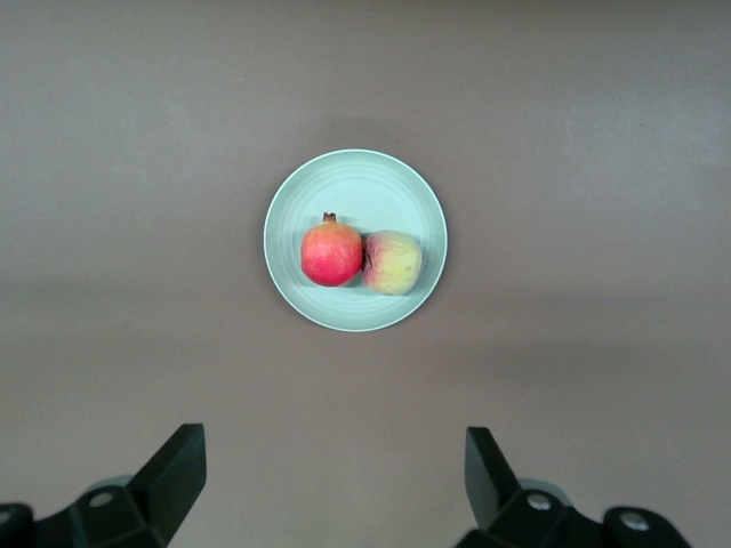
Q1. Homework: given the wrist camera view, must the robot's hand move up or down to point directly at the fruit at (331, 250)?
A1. Up, in the camera frame.

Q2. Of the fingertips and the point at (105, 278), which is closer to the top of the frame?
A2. The point at (105, 278) is nearer the top of the frame than the fingertips.

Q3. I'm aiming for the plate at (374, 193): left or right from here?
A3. Right, judging by the image.

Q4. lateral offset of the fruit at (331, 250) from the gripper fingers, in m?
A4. About 0.027 m to the left, I think.

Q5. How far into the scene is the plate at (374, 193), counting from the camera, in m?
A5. The camera is 0.553 m from the plate at (374, 193).

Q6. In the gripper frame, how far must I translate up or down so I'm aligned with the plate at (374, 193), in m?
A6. Estimate: 0.116 m up.

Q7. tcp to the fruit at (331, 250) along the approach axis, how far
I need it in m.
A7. Around 0.345 m to go.

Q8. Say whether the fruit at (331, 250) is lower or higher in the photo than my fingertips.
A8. In the photo, the fruit at (331, 250) appears higher than the fingertips.

